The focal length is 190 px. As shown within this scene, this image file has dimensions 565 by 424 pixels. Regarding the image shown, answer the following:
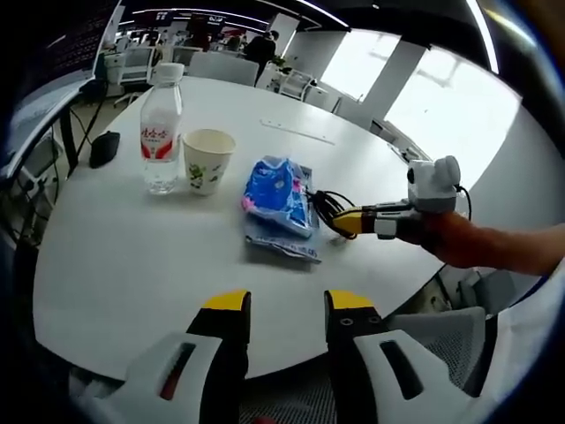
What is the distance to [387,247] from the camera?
1.170 ft

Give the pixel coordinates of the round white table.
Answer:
(124,256)

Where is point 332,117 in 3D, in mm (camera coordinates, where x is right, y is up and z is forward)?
(294, 622, 1107)

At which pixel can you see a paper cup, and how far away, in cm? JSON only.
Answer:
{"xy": [205, 161], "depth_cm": 20.9}

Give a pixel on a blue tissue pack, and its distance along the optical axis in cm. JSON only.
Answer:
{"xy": [277, 196], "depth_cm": 27.8}

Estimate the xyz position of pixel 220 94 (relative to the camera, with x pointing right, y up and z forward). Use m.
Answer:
(-0.278, 0.478, 0.621)

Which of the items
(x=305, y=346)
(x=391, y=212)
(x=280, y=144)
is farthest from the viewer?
(x=280, y=144)

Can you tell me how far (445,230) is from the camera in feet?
0.596

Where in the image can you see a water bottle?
(161, 128)

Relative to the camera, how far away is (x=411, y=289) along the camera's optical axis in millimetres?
297

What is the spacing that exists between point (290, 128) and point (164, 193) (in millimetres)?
484

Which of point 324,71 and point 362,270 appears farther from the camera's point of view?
point 324,71

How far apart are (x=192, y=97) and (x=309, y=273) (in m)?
0.663

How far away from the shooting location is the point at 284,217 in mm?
235

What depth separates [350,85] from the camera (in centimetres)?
312.2

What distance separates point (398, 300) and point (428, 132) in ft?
9.169

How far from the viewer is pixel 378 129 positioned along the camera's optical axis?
6.941ft

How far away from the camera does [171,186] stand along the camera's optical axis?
229mm

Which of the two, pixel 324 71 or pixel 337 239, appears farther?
pixel 324 71

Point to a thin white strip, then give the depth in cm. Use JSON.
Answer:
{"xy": [296, 131], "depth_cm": 59.4}

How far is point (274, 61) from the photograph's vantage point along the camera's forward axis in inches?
109.25

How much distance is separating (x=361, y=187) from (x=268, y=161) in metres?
0.292

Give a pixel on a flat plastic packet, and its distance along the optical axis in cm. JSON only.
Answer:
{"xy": [284, 245], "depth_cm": 23.2}
